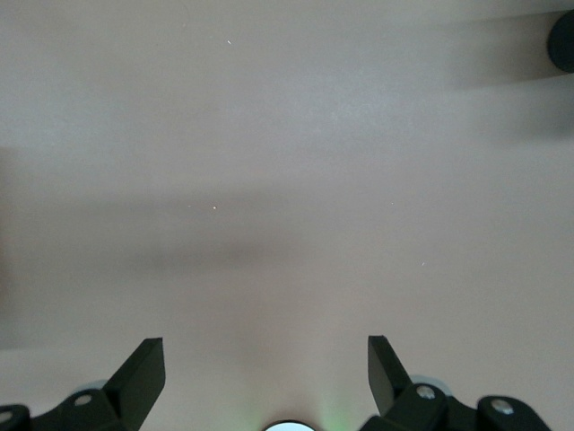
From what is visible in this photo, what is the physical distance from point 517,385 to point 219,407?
1.980 feet

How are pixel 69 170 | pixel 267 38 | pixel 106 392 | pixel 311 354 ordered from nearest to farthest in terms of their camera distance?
pixel 106 392 → pixel 267 38 → pixel 69 170 → pixel 311 354

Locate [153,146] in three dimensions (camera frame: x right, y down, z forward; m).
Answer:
(-0.234, -0.121, 0.596)

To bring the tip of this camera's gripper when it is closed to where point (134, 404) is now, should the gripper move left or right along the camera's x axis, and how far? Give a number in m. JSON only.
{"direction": "left", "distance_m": 0.044}

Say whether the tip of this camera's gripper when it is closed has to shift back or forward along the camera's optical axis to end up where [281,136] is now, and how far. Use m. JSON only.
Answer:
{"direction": "forward", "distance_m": 0.427}

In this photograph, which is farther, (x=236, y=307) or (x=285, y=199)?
(x=236, y=307)

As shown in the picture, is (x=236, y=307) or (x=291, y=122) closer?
(x=291, y=122)

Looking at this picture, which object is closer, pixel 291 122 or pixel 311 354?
pixel 291 122

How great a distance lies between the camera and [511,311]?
65.3cm

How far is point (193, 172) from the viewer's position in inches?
23.83

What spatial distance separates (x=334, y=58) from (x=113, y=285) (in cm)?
56.9

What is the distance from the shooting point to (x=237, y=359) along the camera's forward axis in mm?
683

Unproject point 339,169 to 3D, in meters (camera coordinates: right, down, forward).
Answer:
(0.087, -0.082, 0.601)

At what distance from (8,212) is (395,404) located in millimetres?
752

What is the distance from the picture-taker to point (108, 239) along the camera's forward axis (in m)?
0.633

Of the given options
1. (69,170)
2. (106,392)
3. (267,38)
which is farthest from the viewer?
(69,170)

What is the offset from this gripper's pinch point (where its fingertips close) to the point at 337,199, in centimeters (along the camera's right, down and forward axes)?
(9.6, -9.0, 44.8)

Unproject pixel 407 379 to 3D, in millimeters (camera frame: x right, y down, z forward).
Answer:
(40, 54, 115)

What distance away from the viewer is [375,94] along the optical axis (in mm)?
574

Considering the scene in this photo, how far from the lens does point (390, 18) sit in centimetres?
54.8

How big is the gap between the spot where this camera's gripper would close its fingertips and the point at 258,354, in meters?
0.560

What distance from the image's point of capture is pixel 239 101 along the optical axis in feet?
1.899

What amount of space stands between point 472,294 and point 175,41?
27.07 inches

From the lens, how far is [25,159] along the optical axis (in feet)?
1.976

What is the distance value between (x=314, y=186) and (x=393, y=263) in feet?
0.670

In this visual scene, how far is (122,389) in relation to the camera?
114 mm

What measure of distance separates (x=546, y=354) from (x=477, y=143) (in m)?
0.441
